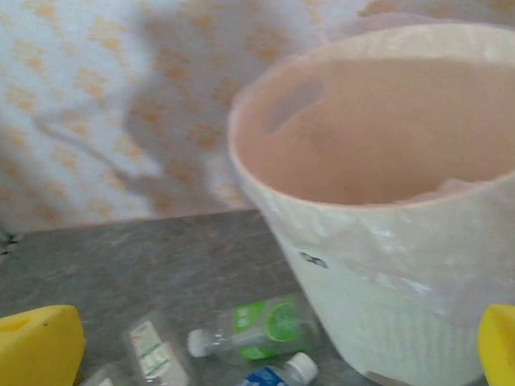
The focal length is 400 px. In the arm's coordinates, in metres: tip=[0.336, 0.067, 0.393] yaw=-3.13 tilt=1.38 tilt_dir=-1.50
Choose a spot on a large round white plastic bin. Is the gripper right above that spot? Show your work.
Large round white plastic bin: pixel (359, 126)
Where the gripper would land: below the picture
Error right in the picture ≈ 0.048 m
Error up in the picture ≈ 0.356 m
Picture right, in the arm's axes = (cos(yaw), sin(yaw)) = (cos(-3.13), sin(-3.13)) = (-1.000, -0.012)
Picture up, in the arm's axes = (-sin(yaw), cos(yaw)) = (0.012, -1.000)
Move = error right · picture right + error up · picture up = 0.048 · (-1.000, -0.012) + 0.356 · (0.012, -1.000) = (-0.044, -0.357) m
New position = tip + move = (0.336, 0.067) + (-0.044, -0.357) = (0.292, -0.290) m
Distance to move = √((-0.044)² + (-0.357)²) = 0.360 m
Lined up (within 0.02 m)? 0.360 ≥ 0.02, so no
